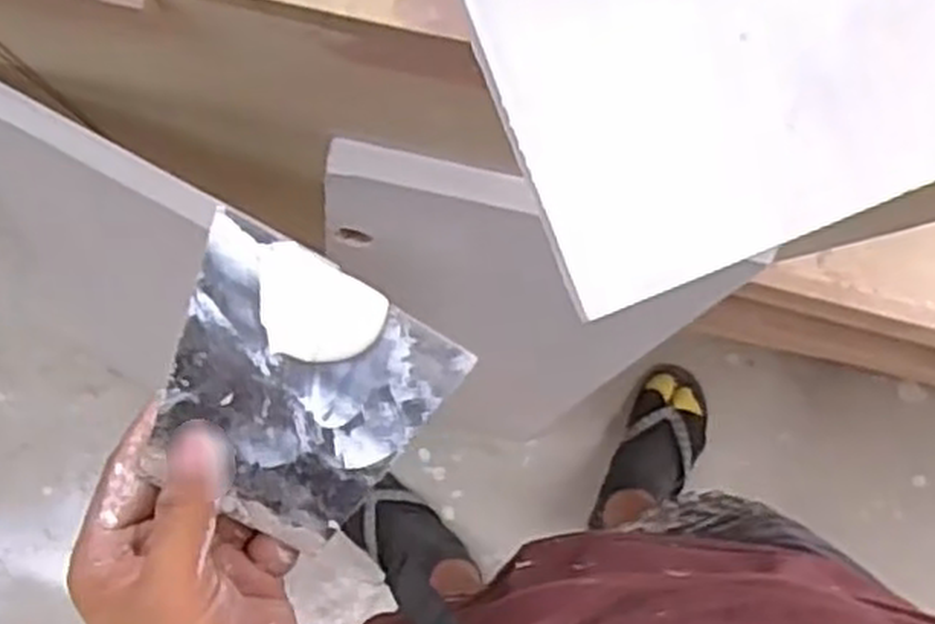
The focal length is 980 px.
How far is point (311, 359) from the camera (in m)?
0.363
